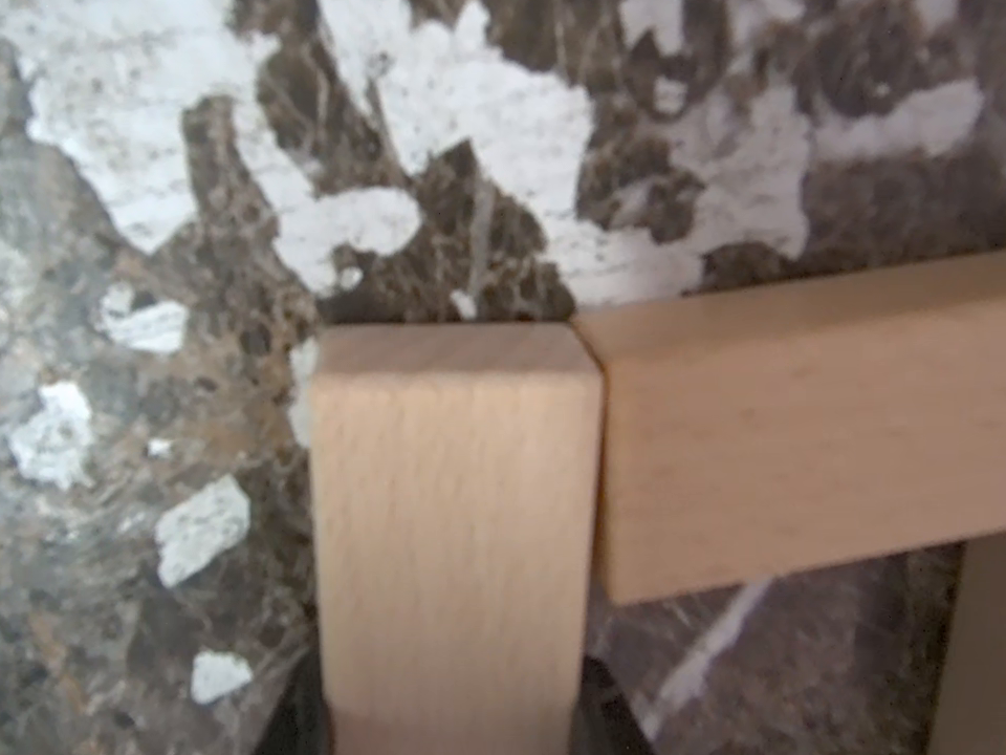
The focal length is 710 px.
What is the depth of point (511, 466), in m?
0.070
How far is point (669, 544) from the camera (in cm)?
7.8
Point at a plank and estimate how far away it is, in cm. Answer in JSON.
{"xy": [457, 416], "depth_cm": 6.8}
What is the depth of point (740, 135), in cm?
8.1
